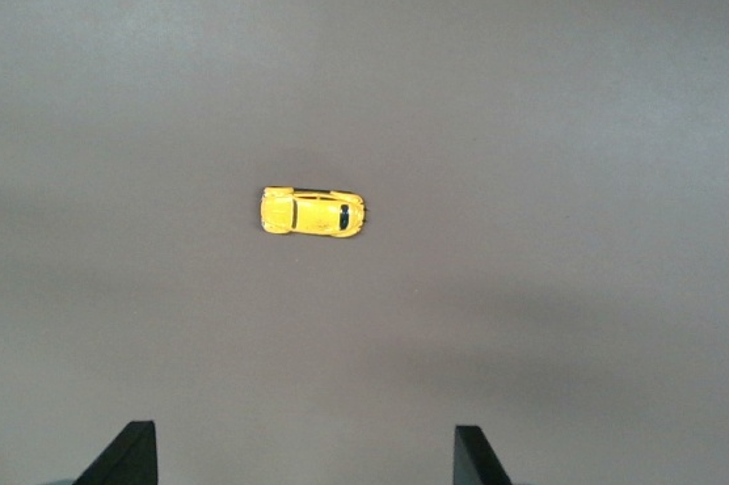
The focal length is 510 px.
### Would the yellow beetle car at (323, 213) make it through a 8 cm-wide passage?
Yes

